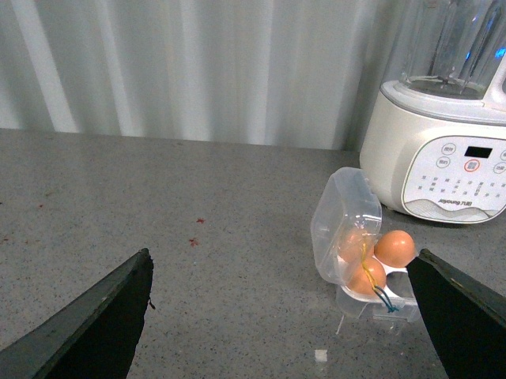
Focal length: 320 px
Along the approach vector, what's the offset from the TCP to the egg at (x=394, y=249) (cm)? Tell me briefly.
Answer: Approx. 20 cm.
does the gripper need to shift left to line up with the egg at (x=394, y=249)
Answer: No.
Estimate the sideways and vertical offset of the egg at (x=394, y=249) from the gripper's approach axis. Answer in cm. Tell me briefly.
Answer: You'd move 15 cm to the right and 16 cm down.
